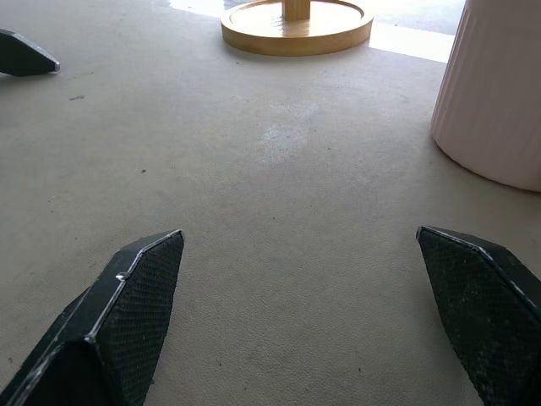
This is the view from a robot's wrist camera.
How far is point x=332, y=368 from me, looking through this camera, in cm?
8.8 cm.
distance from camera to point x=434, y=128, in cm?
15.7 cm.
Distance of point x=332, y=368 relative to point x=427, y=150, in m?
0.113 m.
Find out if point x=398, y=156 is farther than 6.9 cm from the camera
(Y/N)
Y.
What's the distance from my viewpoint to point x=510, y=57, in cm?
10.7 cm.
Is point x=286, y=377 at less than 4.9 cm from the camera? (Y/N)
N.
